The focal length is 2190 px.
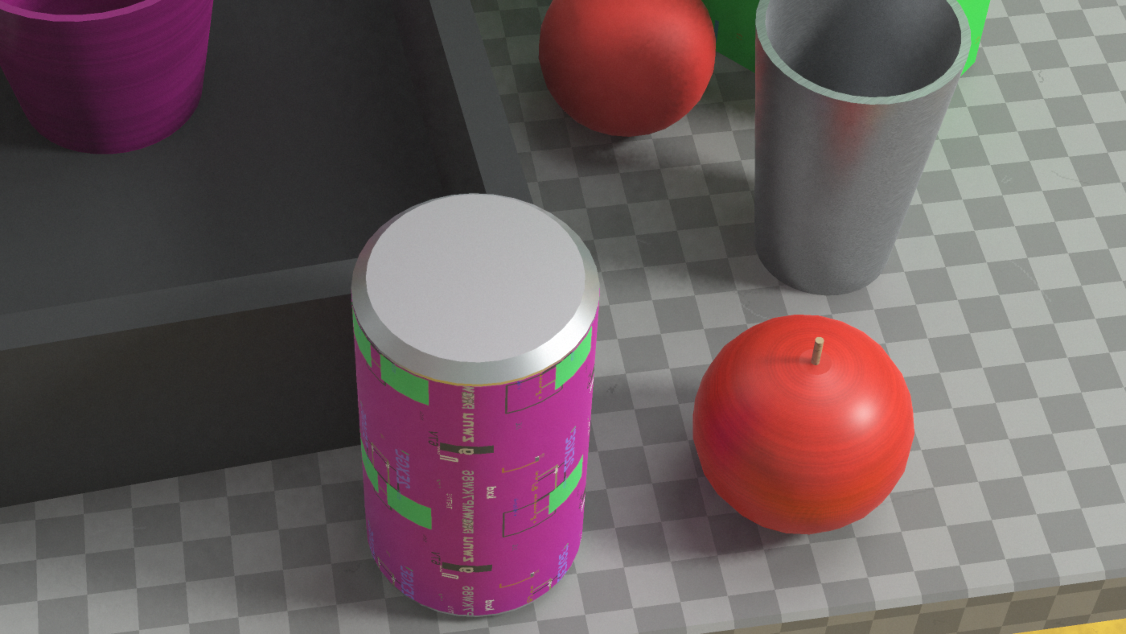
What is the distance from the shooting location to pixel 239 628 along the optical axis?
2.132 ft

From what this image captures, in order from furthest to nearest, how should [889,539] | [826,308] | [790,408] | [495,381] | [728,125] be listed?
[728,125] > [826,308] > [889,539] > [790,408] > [495,381]

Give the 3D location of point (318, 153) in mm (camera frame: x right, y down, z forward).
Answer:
(-86, -57, 768)

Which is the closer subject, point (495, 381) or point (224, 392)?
point (495, 381)

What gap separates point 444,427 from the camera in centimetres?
57.8

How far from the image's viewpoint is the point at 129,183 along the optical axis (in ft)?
2.480

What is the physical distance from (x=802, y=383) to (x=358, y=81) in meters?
0.234

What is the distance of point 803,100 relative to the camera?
662mm

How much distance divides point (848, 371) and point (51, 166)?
0.966 ft

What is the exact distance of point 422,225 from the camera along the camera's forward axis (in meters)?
0.590

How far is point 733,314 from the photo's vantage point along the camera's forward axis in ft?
2.402

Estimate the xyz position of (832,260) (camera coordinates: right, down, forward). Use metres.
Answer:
(0.089, -0.019, 0.721)

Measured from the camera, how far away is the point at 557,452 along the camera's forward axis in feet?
1.974

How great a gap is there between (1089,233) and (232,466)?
0.305 m

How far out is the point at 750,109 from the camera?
0.793 meters

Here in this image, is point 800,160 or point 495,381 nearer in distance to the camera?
point 495,381

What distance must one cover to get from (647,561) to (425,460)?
106mm
